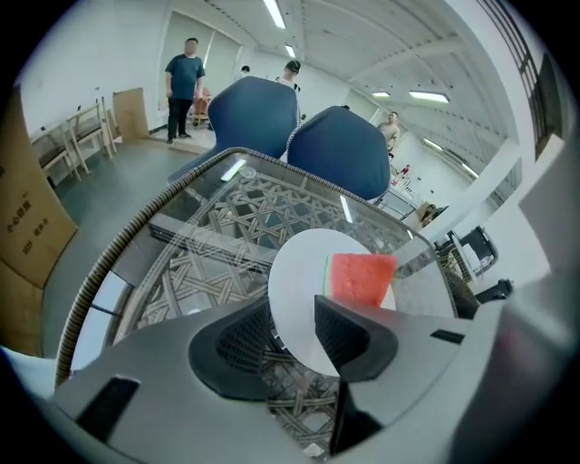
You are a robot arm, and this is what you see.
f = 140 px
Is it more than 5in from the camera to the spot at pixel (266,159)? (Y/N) Y
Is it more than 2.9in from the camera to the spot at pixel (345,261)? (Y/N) Y
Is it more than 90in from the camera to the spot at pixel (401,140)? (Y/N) Y
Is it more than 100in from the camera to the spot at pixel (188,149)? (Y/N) N
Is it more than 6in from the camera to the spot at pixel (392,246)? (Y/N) Y
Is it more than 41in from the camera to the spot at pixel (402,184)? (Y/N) Y
